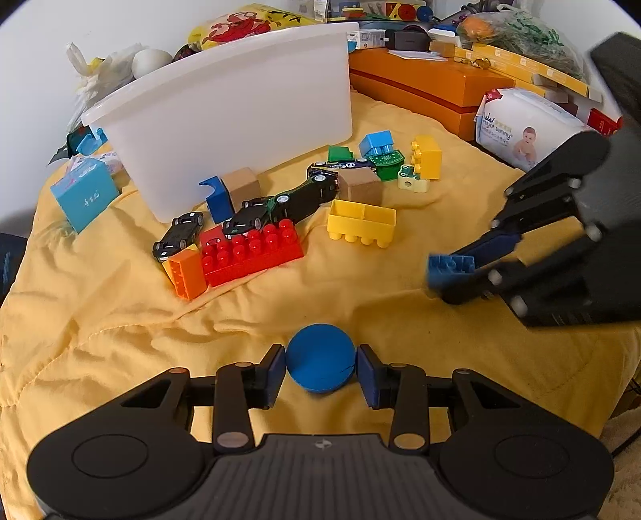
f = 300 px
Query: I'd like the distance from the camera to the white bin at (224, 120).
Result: ~22.2 cm
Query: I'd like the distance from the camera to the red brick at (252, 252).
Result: ~20.0 cm
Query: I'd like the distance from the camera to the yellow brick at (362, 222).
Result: ~20.4 cm
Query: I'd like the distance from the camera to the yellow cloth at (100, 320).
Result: ~18.7 cm
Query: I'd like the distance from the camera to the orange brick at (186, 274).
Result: ~18.7 cm
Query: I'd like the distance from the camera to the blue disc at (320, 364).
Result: ~14.6 cm
